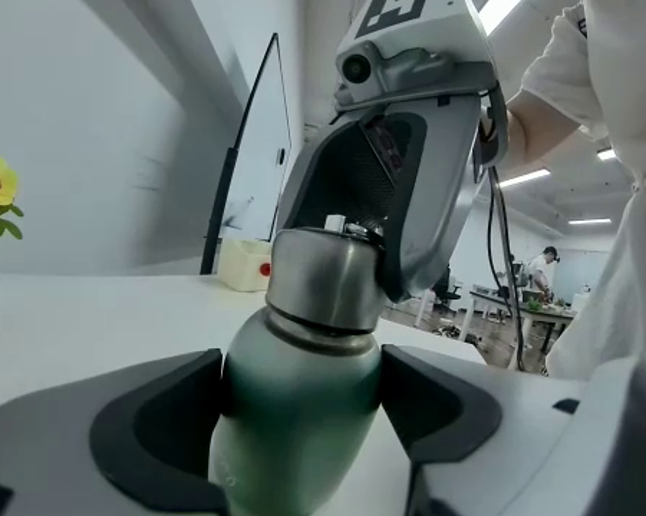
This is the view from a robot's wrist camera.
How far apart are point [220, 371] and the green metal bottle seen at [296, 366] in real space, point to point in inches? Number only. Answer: 1.7
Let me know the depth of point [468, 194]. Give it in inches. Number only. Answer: 3.1
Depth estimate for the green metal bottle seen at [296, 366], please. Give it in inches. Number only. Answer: 3.3
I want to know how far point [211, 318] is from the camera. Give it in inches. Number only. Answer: 11.3
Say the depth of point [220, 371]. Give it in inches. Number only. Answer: 3.7
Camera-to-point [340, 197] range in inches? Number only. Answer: 5.7
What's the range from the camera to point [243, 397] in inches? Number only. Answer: 3.3
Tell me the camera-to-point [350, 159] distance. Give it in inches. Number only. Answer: 5.4
